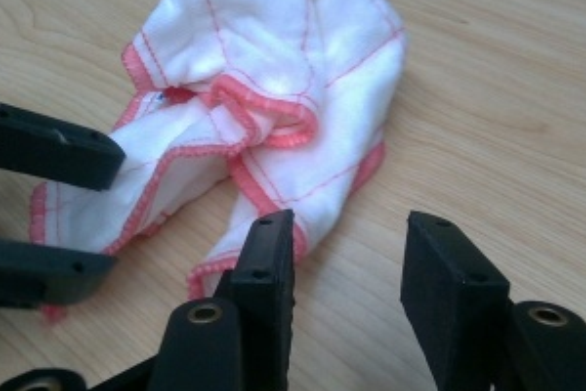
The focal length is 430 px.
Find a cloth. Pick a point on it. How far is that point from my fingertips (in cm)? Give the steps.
Where the fingertips would meet: pixel (341, 253), depth ≈ 11.2 cm
Cloth: pixel (264, 71), depth ≈ 16.8 cm
Ahead = object depth − fingertip depth = 16.8 − 11.2 = 5.6 cm
Right of the fingertips ≈ -2.6 cm
Down from the fingertips ≈ -6.9 cm
Distance = √(ahead² + right² + down²) = √(5.6² + (-2.6)² + (-6.9)²) = 9.3 cm
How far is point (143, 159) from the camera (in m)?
0.173
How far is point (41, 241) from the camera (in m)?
0.167
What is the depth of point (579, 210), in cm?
17.3
